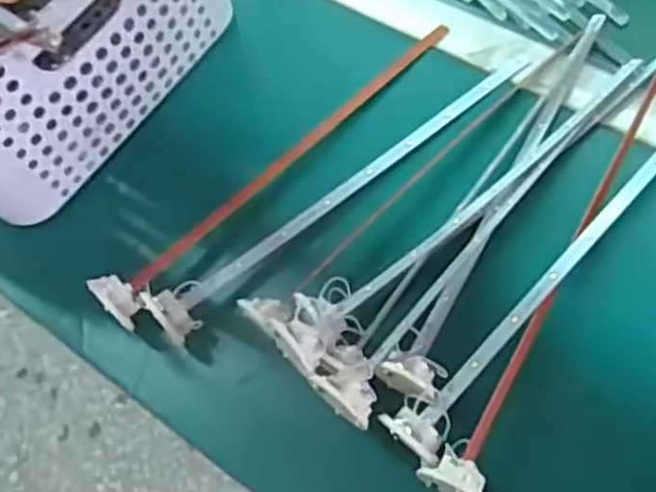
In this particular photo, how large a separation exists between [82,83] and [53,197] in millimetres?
83

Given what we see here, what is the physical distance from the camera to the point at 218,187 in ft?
1.82

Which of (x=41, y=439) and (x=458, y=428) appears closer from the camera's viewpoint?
(x=458, y=428)

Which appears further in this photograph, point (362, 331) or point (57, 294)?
point (57, 294)

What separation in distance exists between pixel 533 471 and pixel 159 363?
0.757ft

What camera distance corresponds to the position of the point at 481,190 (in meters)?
0.46

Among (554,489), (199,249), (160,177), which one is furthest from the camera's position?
(160,177)

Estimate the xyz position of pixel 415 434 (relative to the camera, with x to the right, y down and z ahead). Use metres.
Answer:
(0.045, 0.096, 0.393)

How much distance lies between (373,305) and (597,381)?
131 millimetres

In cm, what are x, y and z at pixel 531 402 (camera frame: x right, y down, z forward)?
(11.0, 8.4, 40.5)

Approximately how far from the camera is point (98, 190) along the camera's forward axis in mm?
551

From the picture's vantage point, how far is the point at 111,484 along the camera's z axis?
124.3 cm

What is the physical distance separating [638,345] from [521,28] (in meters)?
0.24

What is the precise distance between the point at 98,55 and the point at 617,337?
35.6cm

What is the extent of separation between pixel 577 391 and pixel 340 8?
0.34 meters

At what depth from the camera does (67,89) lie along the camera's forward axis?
492mm

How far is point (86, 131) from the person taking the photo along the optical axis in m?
0.52

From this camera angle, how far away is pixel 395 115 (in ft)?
1.71

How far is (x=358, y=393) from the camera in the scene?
39.0 cm

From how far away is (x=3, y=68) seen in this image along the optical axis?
45.4 centimetres

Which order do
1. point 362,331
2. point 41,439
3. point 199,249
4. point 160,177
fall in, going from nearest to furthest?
point 362,331 < point 199,249 < point 160,177 < point 41,439

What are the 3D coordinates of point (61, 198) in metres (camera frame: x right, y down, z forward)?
(-0.174, -0.032, 0.539)
